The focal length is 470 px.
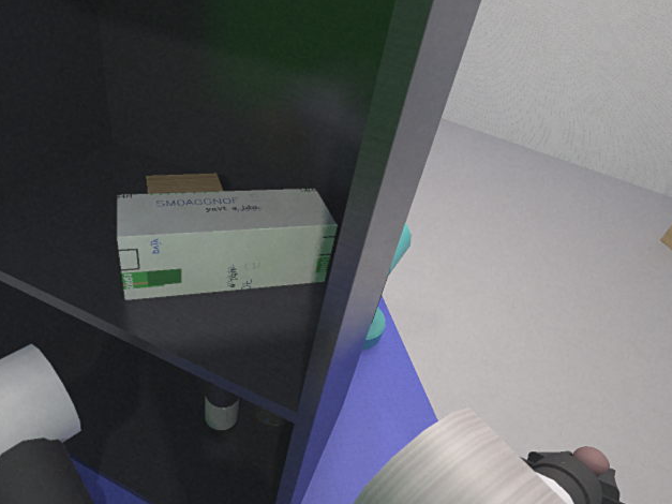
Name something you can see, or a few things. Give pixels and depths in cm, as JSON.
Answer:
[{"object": "box", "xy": [222, 240], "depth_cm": 40.1}, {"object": "bottle", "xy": [220, 410], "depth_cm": 61.6}]

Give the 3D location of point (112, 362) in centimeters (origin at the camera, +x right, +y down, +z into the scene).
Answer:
(-36.2, 17.8, 71.0)

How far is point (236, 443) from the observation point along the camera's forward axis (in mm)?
651

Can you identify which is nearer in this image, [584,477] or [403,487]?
[403,487]

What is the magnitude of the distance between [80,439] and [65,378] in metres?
0.112

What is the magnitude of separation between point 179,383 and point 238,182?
0.340 metres

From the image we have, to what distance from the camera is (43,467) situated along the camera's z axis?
0.288 metres

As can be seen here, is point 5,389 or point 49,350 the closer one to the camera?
point 5,389

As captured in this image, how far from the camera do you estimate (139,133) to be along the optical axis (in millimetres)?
605

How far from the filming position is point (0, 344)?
55.4 centimetres

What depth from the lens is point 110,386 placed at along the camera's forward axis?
0.677 meters

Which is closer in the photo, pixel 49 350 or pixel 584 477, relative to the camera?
pixel 584 477

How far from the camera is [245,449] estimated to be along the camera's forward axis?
647mm

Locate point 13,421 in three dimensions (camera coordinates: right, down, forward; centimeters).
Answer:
(-21.3, 11.1, 28.2)

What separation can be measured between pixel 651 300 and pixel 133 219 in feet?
8.758

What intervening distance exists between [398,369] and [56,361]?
1.856 feet

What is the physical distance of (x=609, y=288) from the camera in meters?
2.454

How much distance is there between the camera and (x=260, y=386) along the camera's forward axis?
1.193ft
